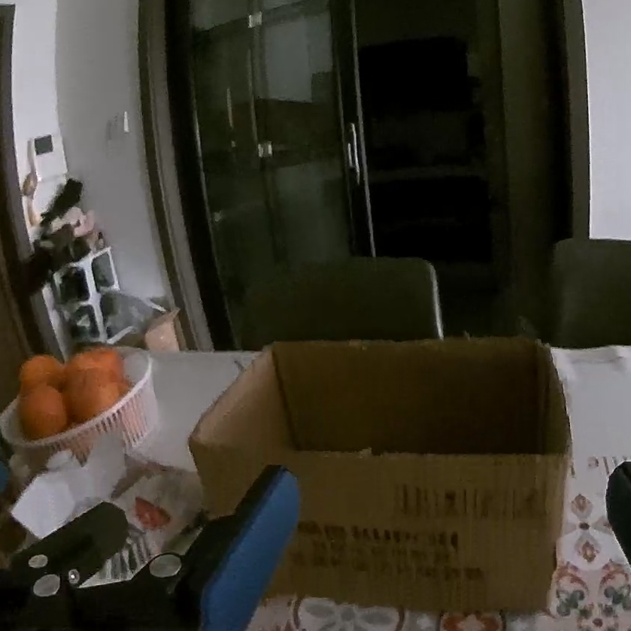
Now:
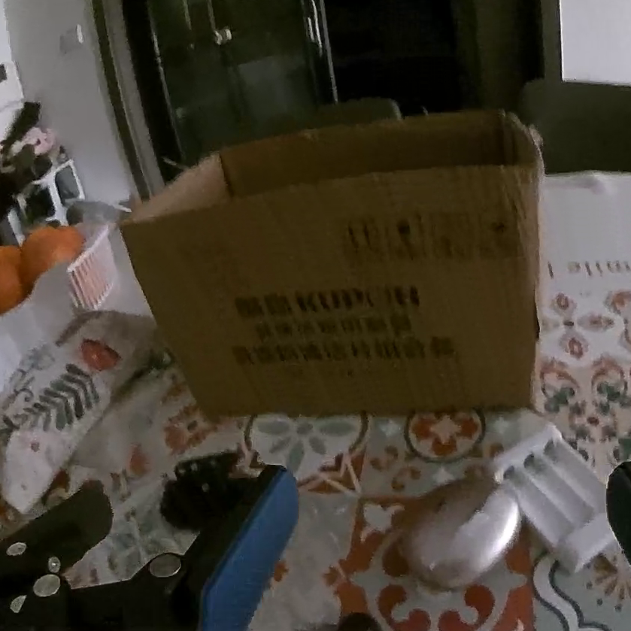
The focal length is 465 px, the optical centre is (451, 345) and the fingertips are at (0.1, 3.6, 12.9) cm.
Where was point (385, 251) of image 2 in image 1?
[433, 509]
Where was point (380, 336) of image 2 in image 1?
[422, 563]
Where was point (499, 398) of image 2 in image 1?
[518, 605]
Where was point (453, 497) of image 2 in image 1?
out of view
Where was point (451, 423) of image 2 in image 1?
[476, 621]
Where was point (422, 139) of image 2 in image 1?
[464, 363]
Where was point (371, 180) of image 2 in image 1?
[425, 460]
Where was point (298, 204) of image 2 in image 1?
[360, 467]
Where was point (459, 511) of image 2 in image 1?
out of view
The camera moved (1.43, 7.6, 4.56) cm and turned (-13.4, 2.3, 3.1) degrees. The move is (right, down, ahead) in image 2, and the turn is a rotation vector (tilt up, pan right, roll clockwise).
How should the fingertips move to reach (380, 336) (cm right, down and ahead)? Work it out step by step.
Same point in image 1: (422, 563)
Lens distortion: too large to triangulate
Estimated depth ≈ 24.5 cm
Right of the camera = (x − centre x) × depth ÷ focal length = (380 − 451) × 24.5 ÷ 465 = -3.7 cm
Down from the camera = (y − centre y) × depth ÷ focal length = (336 − 345) × 24.5 ÷ 465 = -0.5 cm
Offset = (right, down, depth) − fingertips = (-3.7, -0.5, 24.5) − (0.1, 3.6, 12.9) = (-3.8, -4.1, 11.6) cm
Between the fingers? no
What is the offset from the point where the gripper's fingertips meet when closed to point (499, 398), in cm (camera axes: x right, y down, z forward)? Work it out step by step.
Same point in image 1: (518, 605)
Lens distortion: too large to triangulate
Estimated depth ≈ 27.5 cm
Right of the camera = (x − centre x) × depth ÷ focal length = (499 − 451) × 27.5 ÷ 465 = 2.8 cm
Down from the camera = (y − centre y) × depth ÷ focal length = (398 − 345) × 27.5 ÷ 465 = 3.1 cm
Offset = (right, down, depth) − fingertips = (2.8, 3.1, 27.5) − (0.1, 3.6, 12.9) = (2.7, -0.5, 14.6) cm
Between the fingers? no
